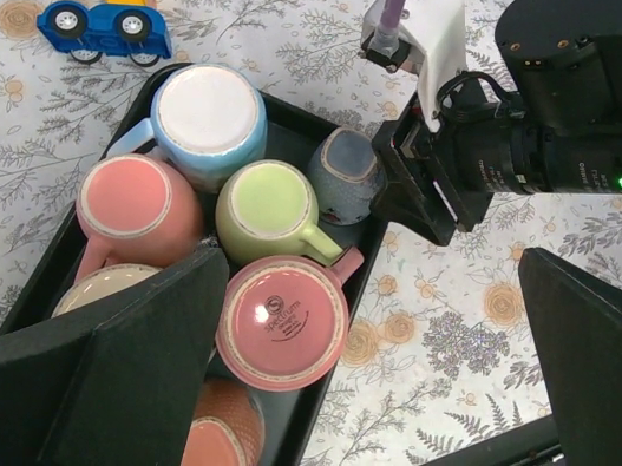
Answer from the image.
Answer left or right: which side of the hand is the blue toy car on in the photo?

left

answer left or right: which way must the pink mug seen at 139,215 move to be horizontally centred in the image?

right

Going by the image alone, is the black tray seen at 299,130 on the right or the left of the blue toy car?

right

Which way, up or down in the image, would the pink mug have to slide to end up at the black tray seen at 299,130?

up

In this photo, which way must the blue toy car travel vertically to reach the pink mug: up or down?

down

